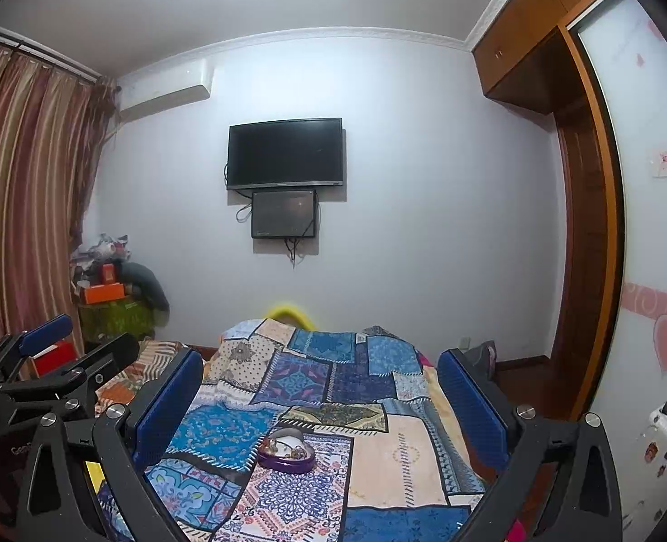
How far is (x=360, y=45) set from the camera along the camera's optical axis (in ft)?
5.03

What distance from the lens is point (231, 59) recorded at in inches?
61.36

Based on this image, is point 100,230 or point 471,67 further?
point 100,230

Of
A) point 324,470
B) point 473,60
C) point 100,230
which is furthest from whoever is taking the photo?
point 100,230

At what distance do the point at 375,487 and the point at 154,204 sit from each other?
2114 mm

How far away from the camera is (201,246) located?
173.8cm

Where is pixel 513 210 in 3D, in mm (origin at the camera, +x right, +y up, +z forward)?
(1276, 423, 1644)

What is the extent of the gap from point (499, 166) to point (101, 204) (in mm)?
3133

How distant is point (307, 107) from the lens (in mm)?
1609

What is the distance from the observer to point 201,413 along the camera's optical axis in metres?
0.55

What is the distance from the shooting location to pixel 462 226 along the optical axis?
1.67m

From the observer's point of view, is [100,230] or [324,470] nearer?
[324,470]

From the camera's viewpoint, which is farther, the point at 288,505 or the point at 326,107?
the point at 326,107

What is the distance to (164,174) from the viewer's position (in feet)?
5.53

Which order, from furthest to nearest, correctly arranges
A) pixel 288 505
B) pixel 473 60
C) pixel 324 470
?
pixel 473 60 → pixel 324 470 → pixel 288 505

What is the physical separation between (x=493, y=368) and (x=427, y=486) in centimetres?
145.8

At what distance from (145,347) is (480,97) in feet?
8.73

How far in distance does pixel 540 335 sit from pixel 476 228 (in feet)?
3.55

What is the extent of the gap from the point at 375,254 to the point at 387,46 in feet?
5.09

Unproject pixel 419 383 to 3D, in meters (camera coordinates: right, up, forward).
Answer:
(0.282, -0.363, 0.827)

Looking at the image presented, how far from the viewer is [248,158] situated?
158.1 cm

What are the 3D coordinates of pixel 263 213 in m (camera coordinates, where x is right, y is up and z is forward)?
(-0.418, 0.348, 1.624)

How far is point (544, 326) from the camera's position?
1.75 meters
